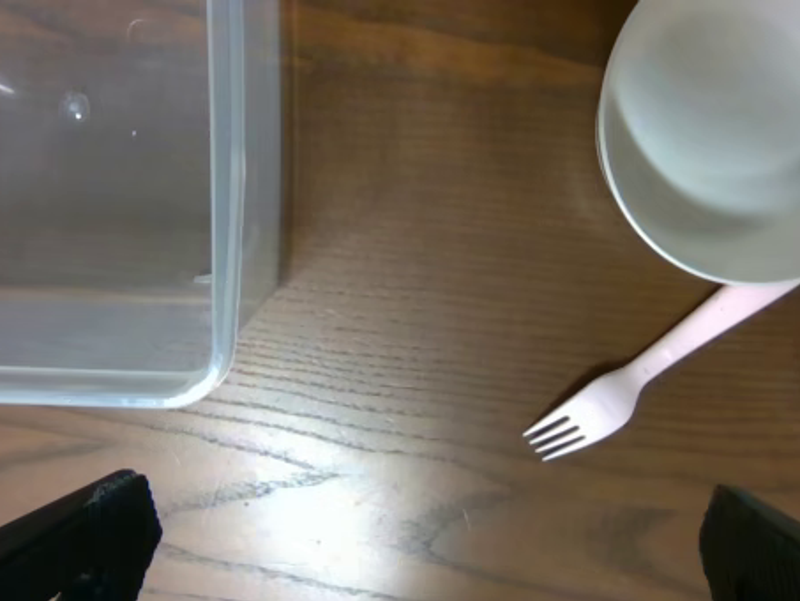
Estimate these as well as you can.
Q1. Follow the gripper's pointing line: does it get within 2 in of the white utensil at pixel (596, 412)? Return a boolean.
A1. false

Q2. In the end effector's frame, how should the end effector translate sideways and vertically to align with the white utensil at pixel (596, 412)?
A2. right: 3.1 in and down: 2.9 in

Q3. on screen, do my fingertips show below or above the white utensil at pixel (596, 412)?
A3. below

